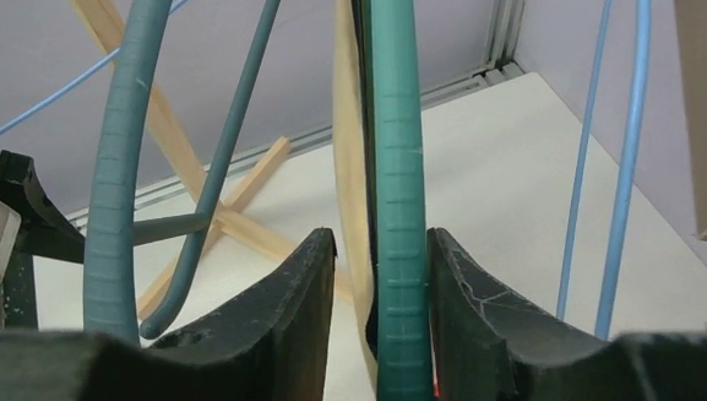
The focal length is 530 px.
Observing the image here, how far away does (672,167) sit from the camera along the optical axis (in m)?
0.568

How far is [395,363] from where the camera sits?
12.0 centimetres

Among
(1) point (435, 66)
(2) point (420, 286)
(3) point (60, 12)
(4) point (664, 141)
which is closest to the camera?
(2) point (420, 286)

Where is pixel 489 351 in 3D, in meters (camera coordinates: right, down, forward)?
(0.017, 0.019, 0.067)

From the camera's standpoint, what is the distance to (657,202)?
0.609 m

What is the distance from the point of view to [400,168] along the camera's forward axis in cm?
12.5

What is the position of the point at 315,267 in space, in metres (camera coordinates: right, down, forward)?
(-0.008, 0.014, 0.115)

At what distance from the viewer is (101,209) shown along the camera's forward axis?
12.6cm

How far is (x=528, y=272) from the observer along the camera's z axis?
1.917 feet

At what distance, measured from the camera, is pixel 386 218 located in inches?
4.91

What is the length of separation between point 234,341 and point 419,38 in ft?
2.294

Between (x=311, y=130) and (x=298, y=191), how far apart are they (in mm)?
119

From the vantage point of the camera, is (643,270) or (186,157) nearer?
(186,157)

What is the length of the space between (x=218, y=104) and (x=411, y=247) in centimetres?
60.1

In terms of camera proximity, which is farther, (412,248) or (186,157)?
(186,157)

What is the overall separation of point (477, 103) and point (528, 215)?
0.186m

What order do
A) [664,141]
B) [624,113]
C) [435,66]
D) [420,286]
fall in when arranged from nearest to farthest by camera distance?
[420,286] → [664,141] → [624,113] → [435,66]

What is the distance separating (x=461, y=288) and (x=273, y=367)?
38 mm

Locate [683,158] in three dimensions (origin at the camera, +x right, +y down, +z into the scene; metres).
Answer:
(0.358, -0.045, 0.549)

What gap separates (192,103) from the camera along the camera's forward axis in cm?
66.2

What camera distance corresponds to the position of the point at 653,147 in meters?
0.584

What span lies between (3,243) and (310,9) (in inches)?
17.23

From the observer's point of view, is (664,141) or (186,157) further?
(664,141)
